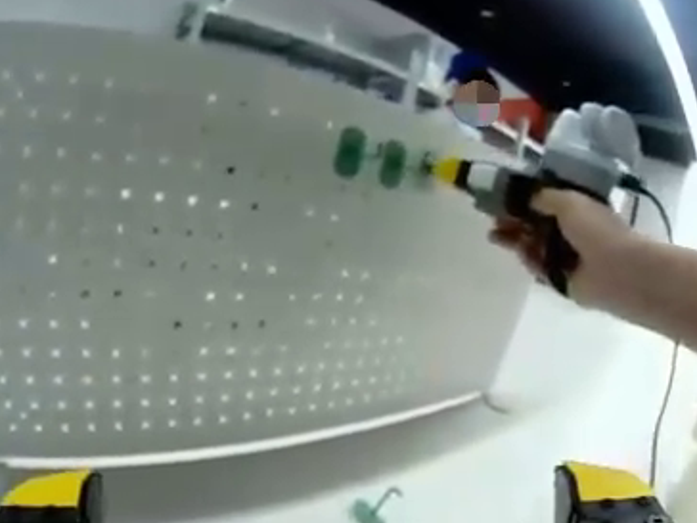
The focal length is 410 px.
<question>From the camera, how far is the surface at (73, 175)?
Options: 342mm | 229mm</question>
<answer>229mm</answer>
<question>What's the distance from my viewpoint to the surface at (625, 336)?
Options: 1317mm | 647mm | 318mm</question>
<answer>1317mm</answer>
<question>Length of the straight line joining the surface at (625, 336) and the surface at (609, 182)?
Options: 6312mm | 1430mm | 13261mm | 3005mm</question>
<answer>1430mm</answer>
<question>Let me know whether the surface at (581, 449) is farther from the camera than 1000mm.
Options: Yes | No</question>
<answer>No</answer>
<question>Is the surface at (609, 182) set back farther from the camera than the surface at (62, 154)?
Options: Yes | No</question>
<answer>Yes</answer>
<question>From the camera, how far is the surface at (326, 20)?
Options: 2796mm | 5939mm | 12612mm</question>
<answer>2796mm</answer>
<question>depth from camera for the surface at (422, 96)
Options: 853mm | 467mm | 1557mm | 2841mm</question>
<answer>2841mm</answer>
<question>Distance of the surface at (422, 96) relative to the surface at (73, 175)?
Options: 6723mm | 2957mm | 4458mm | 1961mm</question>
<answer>2957mm</answer>
